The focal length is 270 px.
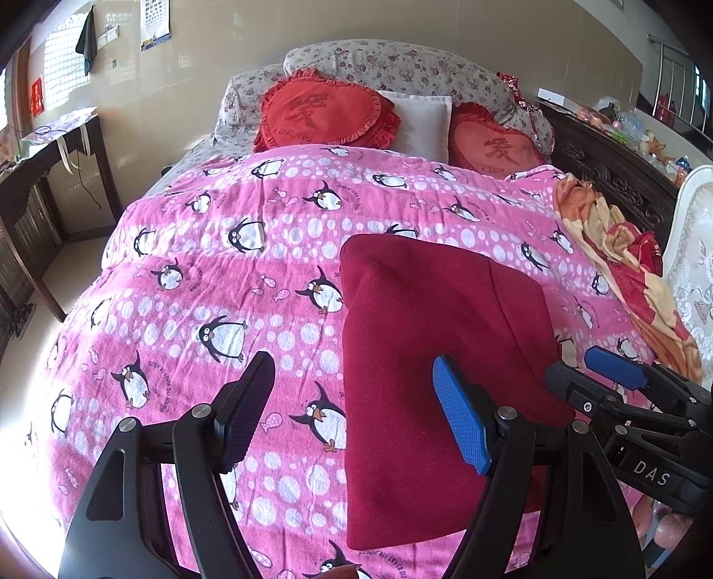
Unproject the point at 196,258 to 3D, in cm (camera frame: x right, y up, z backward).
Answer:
(-20.2, 4.2, -31.2)

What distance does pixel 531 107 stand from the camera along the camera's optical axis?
81.3 cm

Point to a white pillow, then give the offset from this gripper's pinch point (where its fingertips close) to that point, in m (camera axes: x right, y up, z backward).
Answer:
[424,120], offset (0.224, 0.569, -0.592)

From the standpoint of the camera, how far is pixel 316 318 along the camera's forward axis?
0.28 metres

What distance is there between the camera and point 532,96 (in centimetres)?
98.2

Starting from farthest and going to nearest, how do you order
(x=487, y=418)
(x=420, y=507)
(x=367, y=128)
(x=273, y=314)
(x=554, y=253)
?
(x=367, y=128), (x=554, y=253), (x=273, y=314), (x=420, y=507), (x=487, y=418)

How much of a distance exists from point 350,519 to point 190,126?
61.63 inches

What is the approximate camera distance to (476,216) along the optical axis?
359 mm

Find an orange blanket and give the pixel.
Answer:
[624,267]

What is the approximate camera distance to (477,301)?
215 millimetres

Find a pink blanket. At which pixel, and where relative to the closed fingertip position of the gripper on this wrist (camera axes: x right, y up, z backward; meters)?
(223, 276), offset (-0.154, 0.052, -0.172)

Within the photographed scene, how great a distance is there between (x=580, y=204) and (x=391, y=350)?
590mm

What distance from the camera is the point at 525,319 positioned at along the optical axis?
0.652 feet

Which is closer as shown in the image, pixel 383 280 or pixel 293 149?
pixel 383 280

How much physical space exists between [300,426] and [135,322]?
21.8 centimetres

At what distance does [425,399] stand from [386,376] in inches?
1.19

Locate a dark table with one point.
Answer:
[42, 160]

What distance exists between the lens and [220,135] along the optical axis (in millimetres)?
821

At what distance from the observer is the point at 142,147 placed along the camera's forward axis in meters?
1.03

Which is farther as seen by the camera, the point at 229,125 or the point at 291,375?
the point at 229,125

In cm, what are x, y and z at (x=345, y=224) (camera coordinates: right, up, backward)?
(-0.9, 8.3, -33.4)
